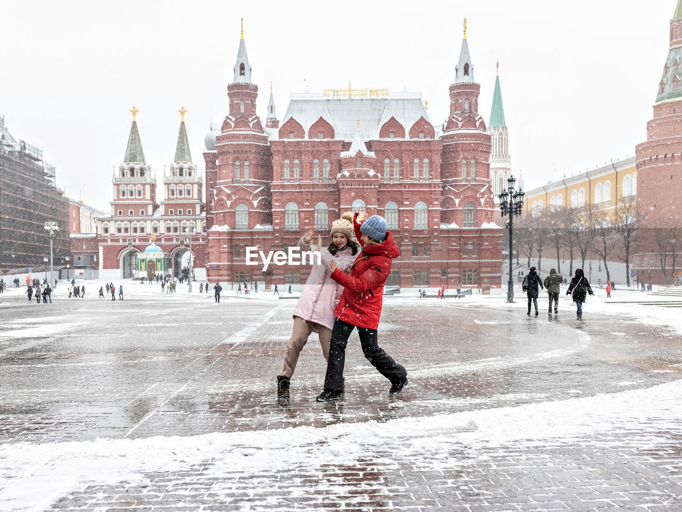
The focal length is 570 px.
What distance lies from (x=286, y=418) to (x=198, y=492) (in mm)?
1735

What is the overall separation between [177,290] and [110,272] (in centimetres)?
2837

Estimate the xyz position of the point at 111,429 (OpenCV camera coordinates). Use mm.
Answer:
(-1961, 1480, 4853)

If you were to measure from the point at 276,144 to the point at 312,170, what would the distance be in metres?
3.83

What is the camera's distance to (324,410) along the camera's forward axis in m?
5.41

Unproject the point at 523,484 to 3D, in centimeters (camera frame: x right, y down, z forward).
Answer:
(116, 145, 359)

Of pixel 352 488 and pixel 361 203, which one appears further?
pixel 361 203

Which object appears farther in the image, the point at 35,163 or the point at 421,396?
the point at 35,163

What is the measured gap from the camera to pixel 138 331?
13.9 metres

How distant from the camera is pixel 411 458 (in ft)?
13.3

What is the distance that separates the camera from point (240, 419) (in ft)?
16.9

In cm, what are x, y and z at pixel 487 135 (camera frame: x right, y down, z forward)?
(1296, -1062, 5021)

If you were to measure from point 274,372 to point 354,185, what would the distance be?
40035mm

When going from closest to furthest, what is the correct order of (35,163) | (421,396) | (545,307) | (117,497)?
(117,497)
(421,396)
(545,307)
(35,163)

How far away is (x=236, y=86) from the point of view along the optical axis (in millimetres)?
50555

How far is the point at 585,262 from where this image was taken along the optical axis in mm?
68109

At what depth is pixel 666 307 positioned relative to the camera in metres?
22.2

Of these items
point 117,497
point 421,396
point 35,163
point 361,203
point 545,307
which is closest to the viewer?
point 117,497

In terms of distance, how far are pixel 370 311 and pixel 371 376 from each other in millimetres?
1971

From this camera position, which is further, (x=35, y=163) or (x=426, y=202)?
(x=35, y=163)

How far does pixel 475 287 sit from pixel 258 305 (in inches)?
1035

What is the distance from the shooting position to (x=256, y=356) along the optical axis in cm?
939

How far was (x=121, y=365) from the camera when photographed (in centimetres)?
845
